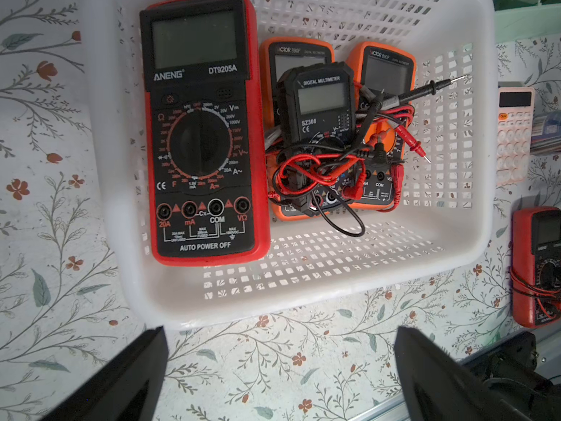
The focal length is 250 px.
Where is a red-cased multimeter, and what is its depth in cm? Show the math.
Position in the image: (208, 197)
Endpoints: (147, 132), (262, 126)
Apparent span = sqrt((262 - 147)**2 + (132 - 126)**2) = 115 px
Actual span ~ 8.3 cm
Depth = focal length * actual span / apparent span = 250 * 8.3 / 115 = 18.0 cm
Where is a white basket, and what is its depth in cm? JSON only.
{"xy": [434, 19], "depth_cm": 26.3}
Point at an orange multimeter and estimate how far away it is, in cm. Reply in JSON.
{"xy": [286, 52], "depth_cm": 24.0}
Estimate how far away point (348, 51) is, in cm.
28.8
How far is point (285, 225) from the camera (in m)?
0.298
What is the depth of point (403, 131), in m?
0.270
